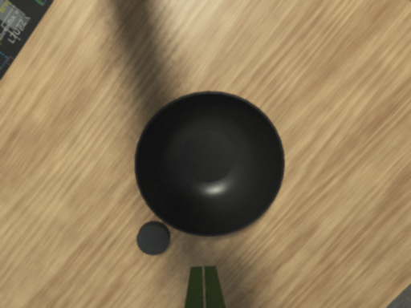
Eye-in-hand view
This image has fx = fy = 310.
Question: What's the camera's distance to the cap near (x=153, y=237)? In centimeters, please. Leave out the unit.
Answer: 46.8

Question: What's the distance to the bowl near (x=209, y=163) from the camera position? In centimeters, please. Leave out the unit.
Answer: 45.9

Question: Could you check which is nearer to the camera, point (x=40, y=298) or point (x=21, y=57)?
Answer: point (x=21, y=57)

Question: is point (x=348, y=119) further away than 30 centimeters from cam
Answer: yes

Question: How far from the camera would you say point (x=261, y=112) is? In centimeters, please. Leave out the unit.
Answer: 38.4

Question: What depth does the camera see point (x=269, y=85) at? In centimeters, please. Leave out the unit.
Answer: 44.1

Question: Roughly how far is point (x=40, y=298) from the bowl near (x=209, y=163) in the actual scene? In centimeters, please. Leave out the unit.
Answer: 35.0

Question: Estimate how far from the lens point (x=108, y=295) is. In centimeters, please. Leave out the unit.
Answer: 50.6

